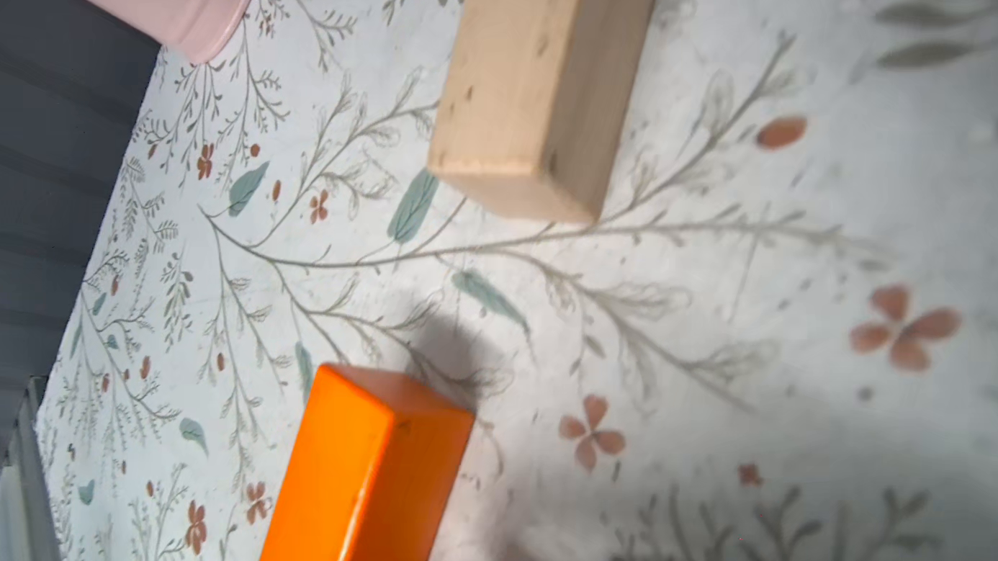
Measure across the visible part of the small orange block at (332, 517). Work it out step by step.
Physical span ≈ 3.8 cm
Edges: (277, 501), (430, 548)
Span in the image = √((430 − 277)² + (548 − 501)²) = 160 px
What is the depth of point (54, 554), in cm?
29.8
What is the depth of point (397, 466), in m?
0.105
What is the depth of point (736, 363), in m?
0.089
